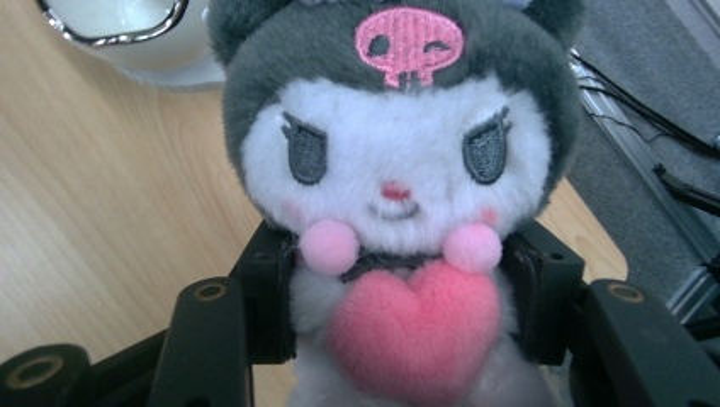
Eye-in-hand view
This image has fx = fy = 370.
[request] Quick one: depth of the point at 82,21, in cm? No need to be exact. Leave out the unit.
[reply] 24
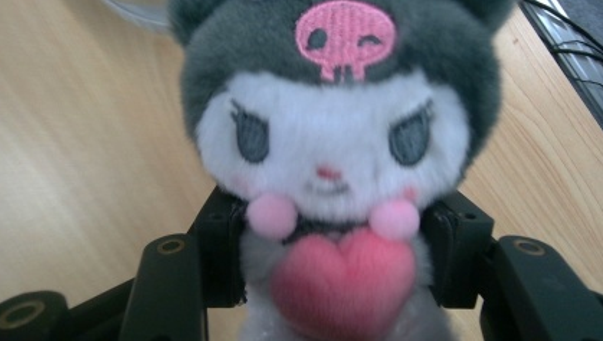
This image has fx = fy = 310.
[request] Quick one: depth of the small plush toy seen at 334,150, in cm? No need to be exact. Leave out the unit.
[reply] 7
